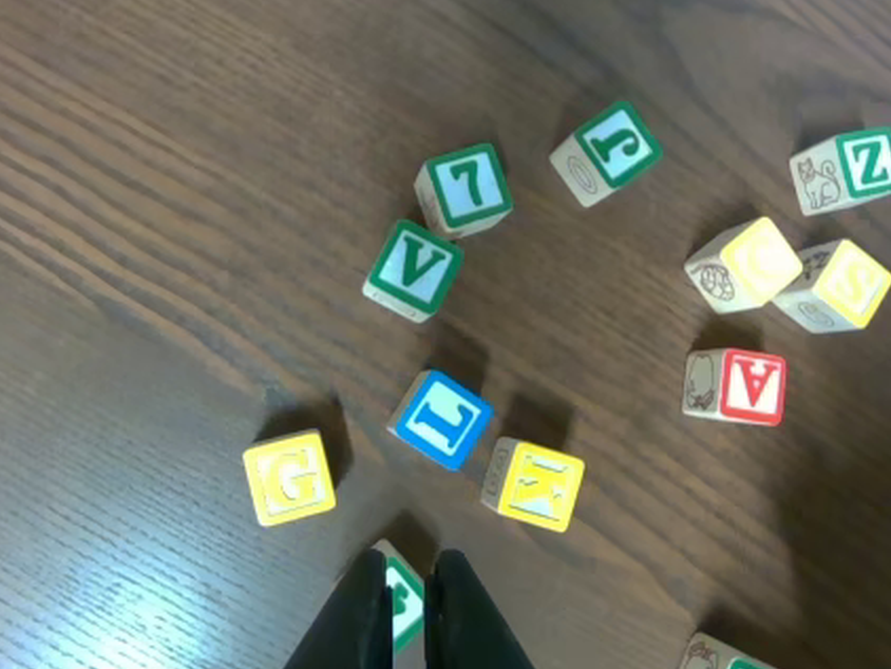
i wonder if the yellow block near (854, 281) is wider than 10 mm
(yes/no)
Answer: yes
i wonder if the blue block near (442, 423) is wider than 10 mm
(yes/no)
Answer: yes
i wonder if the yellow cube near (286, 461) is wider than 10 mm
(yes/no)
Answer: yes
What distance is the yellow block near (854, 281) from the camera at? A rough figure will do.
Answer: It's 298 mm away.
